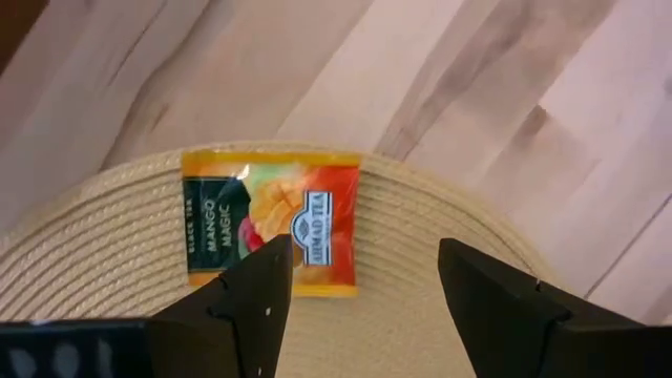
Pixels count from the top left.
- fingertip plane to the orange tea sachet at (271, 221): 4.3 centimetres
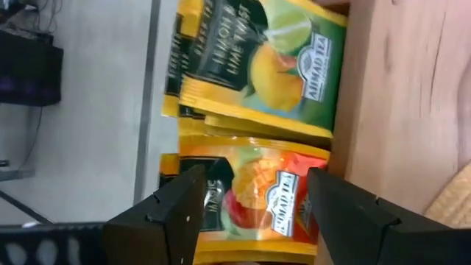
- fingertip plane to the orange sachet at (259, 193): 1.3 centimetres
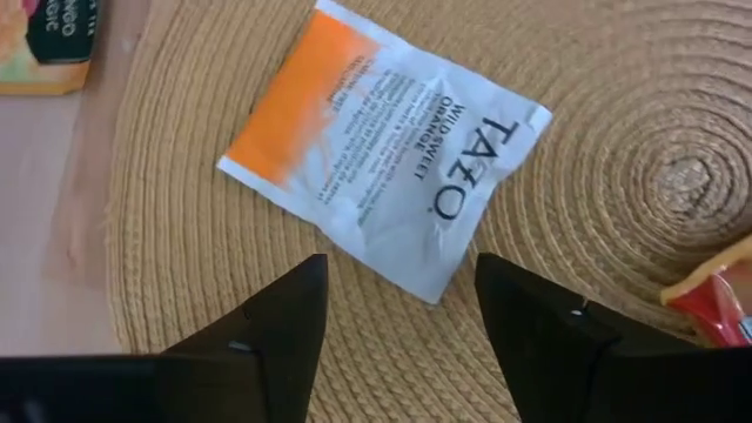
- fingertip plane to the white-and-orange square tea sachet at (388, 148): 1.9 centimetres
